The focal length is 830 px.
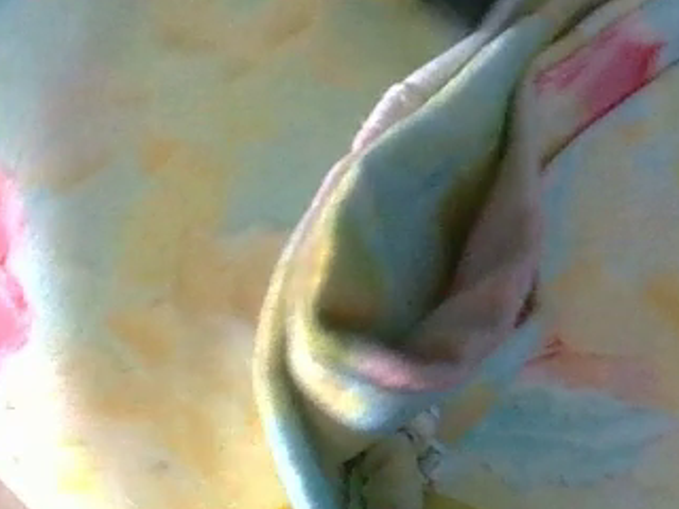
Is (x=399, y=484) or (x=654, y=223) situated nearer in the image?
(x=399, y=484)

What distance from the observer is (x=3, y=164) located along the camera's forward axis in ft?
0.366

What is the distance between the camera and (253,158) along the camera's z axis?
11.6 cm

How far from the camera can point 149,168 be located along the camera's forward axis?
0.114 metres

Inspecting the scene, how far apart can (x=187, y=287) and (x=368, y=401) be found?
44 millimetres

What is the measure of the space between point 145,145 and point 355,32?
0.108 feet

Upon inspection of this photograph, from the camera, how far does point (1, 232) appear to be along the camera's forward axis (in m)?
0.112

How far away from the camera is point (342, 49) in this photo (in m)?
0.116

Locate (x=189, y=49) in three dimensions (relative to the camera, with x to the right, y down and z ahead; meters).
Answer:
(-0.021, -0.029, 0.116)

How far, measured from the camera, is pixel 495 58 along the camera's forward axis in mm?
103

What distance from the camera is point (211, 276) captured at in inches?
4.54

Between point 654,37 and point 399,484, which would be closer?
point 399,484

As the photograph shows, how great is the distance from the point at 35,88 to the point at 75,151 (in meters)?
0.010

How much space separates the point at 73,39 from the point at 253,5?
2.5 cm

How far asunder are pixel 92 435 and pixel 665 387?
86mm

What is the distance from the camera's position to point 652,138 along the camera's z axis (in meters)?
0.127

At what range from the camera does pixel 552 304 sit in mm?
126

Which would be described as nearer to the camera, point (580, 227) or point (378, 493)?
point (378, 493)

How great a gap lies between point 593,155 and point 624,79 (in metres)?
0.013

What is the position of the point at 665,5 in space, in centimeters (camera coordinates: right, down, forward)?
(4.9, -3.8, 12.2)

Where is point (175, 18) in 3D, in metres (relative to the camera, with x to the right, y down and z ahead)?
(-0.023, -0.033, 0.116)
